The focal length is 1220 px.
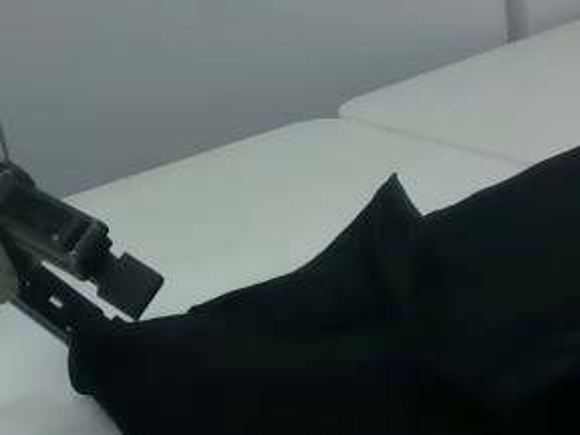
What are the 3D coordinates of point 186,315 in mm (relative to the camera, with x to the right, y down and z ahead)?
(-48, 46, 565)

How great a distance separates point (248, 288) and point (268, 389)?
3.93 inches

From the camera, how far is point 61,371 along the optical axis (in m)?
0.544

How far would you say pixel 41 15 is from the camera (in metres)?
0.822

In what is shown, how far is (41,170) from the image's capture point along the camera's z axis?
85.2 cm

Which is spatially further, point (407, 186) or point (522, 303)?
point (407, 186)

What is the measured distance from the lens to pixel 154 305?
59.6cm

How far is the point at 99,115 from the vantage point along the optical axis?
0.859 metres

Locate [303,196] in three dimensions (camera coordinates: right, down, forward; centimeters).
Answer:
(0.8, -1.2, 71.6)

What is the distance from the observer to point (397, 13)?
0.938m

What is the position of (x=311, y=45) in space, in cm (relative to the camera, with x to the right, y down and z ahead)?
(1.5, -12.7, 91.5)

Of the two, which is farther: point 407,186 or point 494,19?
point 494,19

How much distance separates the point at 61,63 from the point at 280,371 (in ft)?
1.350

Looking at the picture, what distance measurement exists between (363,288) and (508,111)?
0.284 meters

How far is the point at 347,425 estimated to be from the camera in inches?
17.62

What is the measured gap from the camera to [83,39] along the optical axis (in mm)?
839

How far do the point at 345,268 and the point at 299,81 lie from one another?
36.7 centimetres

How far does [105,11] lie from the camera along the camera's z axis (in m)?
0.840

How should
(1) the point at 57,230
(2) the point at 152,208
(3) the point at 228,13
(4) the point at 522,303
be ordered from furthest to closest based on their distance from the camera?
(3) the point at 228,13
(2) the point at 152,208
(4) the point at 522,303
(1) the point at 57,230

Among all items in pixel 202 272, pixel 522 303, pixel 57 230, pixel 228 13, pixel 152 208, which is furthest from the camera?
pixel 228 13

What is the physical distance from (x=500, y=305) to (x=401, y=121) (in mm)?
317

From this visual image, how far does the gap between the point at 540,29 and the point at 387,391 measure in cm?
59.2

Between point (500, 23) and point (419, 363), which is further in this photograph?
point (500, 23)
